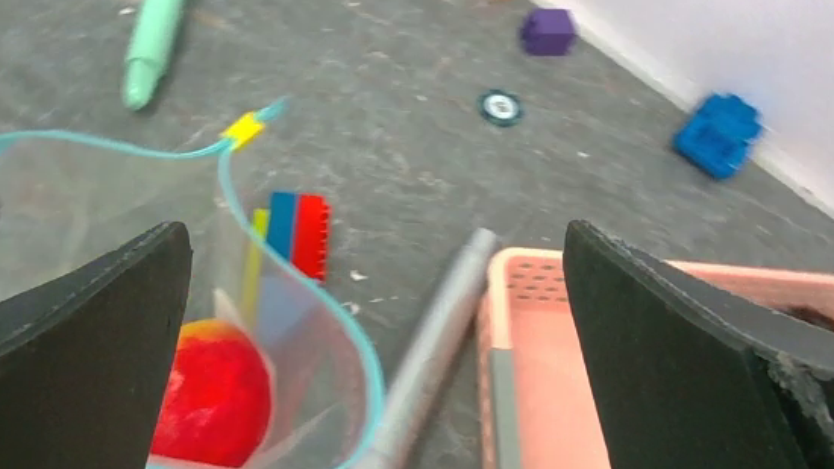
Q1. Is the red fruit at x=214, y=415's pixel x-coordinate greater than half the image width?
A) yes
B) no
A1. B) no

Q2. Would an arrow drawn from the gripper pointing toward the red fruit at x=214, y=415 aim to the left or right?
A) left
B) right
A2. A) left

